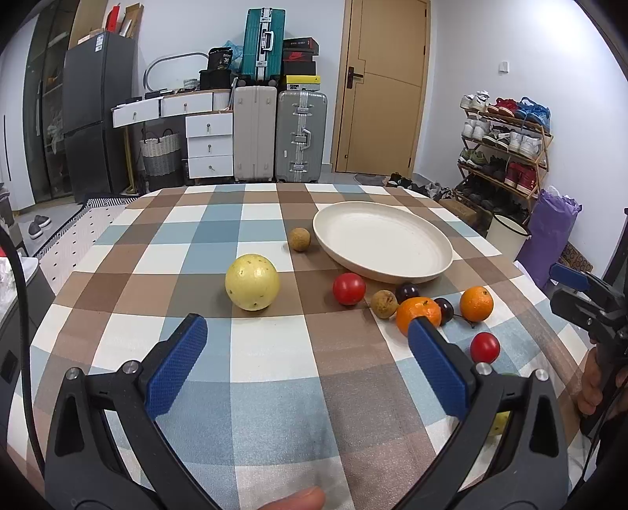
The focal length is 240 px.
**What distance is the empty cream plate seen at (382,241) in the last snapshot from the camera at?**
34.1 cm.

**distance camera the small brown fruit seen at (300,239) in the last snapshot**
29.5 cm.

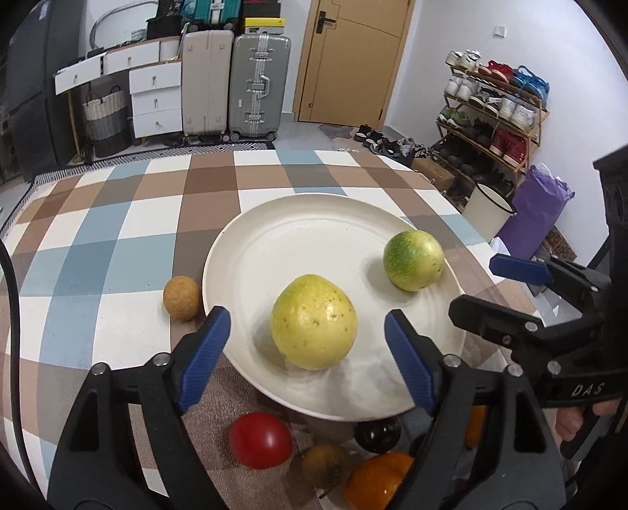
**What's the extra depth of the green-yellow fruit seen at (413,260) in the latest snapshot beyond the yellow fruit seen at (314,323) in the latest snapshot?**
5.6 cm.

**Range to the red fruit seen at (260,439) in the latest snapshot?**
8.4 cm.

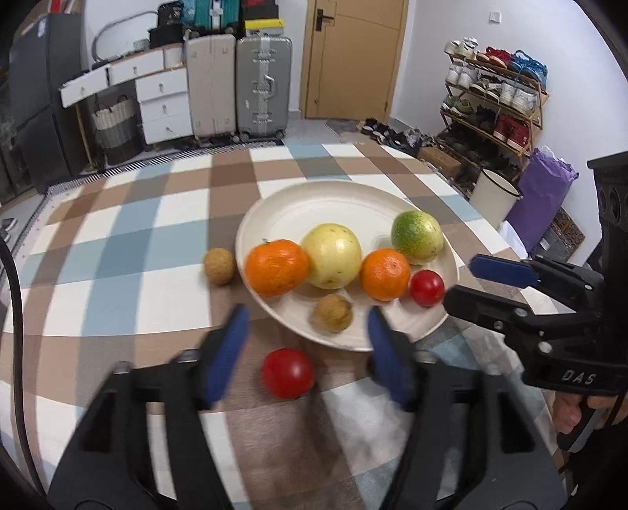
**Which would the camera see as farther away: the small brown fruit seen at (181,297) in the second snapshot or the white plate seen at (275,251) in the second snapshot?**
The white plate.

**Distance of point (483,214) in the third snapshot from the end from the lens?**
129.3 cm.

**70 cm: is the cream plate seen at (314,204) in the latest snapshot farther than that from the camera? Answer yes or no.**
No.

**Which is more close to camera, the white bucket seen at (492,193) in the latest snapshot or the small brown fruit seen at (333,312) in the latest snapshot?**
The small brown fruit.

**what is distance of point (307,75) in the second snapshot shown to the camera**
164.2 cm.

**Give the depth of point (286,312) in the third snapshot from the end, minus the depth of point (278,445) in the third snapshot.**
11.0 cm.

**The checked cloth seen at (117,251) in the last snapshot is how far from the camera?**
20.2 cm.

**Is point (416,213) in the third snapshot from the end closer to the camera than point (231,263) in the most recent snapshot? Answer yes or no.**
No.

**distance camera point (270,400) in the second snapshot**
12.1 cm.

